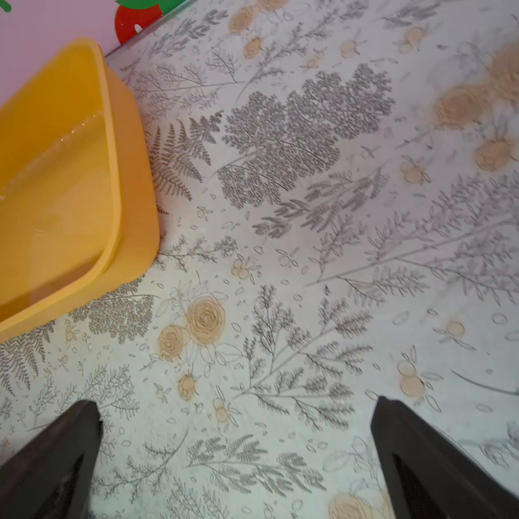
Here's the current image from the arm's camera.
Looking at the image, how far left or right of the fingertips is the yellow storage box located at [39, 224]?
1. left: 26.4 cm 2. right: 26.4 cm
1
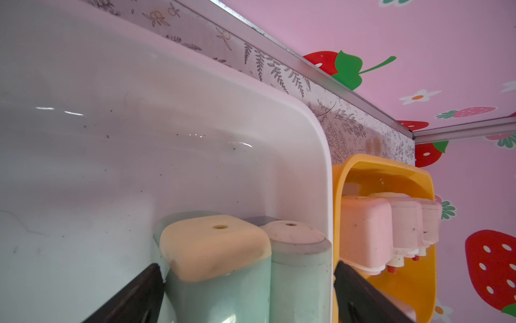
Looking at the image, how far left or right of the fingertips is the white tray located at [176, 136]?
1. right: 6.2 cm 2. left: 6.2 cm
2
